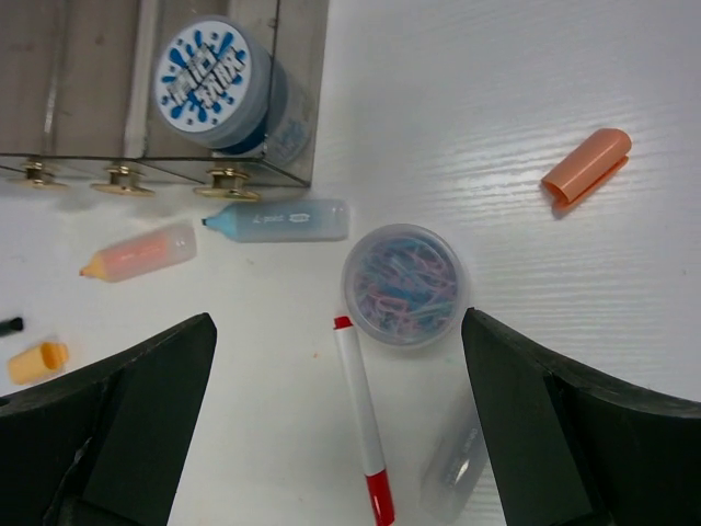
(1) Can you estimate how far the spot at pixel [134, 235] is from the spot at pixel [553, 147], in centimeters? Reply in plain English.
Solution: Straight-line distance, the spot at pixel [553, 147] to the spot at pixel [134, 235]: 28.8 centimeters.
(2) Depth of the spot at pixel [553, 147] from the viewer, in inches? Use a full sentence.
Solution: The spot at pixel [553, 147] is at a depth of 9.1 inches.
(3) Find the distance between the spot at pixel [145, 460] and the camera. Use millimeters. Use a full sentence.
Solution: The depth of the spot at pixel [145, 460] is 99 millimeters.
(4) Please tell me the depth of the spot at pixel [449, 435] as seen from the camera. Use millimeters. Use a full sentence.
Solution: From where the picture was taken, the spot at pixel [449, 435] is about 242 millimeters away.
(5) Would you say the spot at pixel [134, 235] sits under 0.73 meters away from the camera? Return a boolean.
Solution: true
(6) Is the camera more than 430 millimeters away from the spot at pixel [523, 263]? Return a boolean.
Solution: false
